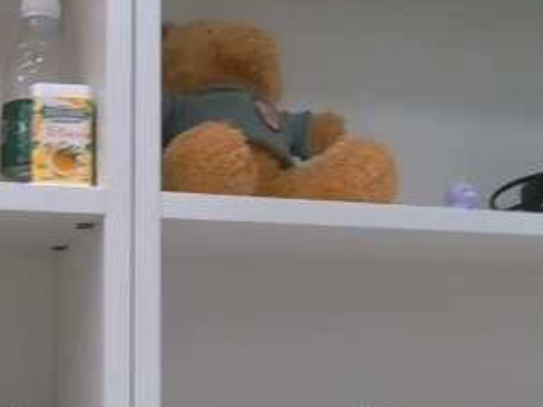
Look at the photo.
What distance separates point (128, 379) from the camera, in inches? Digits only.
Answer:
18.2
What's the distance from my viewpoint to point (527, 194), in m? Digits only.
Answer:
0.825
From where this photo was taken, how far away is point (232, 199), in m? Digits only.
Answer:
0.513
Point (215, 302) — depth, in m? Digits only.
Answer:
0.747
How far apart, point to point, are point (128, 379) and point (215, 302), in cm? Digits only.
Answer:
28.6
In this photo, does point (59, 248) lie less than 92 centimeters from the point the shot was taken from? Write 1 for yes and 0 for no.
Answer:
1
